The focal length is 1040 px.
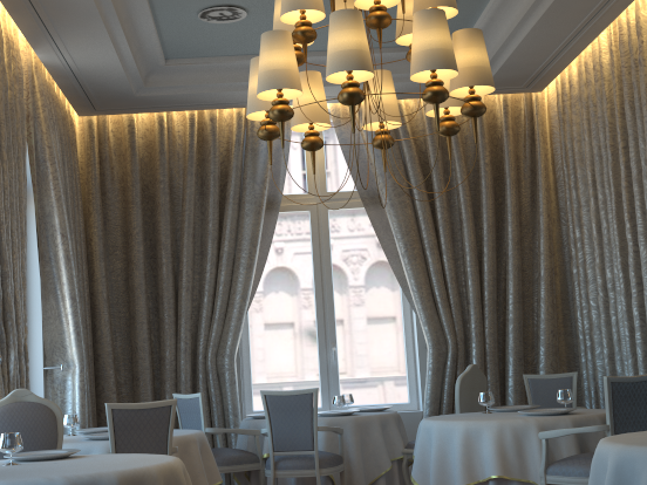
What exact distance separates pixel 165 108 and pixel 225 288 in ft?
6.56

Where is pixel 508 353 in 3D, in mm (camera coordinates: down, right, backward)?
(1132, 1880, -10835)

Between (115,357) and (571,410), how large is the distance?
16.7 feet

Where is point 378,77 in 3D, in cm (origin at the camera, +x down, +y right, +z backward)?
(-105, 34, -665)

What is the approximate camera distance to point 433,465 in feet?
25.2

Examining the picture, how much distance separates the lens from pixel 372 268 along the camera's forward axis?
17.9 meters

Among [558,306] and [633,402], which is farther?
[558,306]

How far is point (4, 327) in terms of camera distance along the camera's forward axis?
7.26 m

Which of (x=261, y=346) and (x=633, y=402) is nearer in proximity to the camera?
(x=633, y=402)

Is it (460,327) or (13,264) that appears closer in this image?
(13,264)

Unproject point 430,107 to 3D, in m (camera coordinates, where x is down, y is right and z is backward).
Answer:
(-0.83, 0.65, -6.39)

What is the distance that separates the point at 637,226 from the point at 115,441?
16.0ft

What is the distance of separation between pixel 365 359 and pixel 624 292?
8602mm

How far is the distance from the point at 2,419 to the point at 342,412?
366 cm

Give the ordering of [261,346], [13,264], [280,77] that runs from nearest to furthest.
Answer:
1. [280,77]
2. [13,264]
3. [261,346]

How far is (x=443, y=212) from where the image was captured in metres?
11.0

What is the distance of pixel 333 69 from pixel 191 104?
18.1 feet

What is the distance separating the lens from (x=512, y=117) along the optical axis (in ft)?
37.0

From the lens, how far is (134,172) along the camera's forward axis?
35.6 feet

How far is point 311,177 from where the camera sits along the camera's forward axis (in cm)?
1146

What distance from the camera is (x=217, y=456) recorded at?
9.02 meters

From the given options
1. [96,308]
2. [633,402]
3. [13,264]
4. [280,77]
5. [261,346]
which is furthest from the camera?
[261,346]

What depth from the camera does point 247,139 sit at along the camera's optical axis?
11.0 m
